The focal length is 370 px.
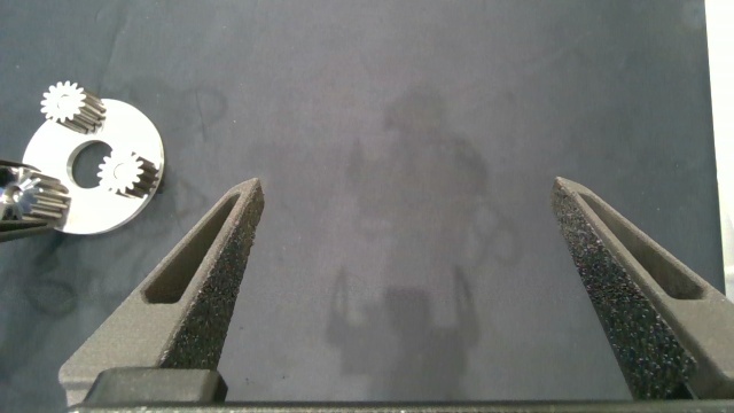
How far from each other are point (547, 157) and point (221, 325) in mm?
345

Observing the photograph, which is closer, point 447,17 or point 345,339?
point 345,339

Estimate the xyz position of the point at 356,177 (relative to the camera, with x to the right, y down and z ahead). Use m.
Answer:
(-0.016, -0.028, 0.360)

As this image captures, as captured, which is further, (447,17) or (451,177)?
(447,17)

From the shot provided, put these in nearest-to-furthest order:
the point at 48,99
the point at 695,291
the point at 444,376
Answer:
the point at 695,291, the point at 444,376, the point at 48,99

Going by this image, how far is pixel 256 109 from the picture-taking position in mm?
377

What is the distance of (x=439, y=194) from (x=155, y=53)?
0.335 metres

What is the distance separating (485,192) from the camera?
1.157 ft

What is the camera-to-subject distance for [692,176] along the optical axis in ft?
1.146

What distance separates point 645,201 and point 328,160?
301mm

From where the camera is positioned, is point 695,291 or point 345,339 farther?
point 345,339

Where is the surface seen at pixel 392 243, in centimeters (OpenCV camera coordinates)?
(1.9, 3.4, 34.6)

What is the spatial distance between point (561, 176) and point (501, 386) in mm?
199

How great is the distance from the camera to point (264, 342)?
332mm

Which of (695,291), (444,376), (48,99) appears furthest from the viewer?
(48,99)

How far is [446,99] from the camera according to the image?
373 millimetres

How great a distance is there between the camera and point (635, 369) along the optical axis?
8.3 centimetres

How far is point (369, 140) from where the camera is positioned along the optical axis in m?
0.367

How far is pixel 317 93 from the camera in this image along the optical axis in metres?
0.378

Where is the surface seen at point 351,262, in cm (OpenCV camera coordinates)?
(-2.0, 5.1, 34.4)

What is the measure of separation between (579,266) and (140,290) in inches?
4.54

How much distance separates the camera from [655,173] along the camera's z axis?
35.1 cm

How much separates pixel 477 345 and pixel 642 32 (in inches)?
14.15
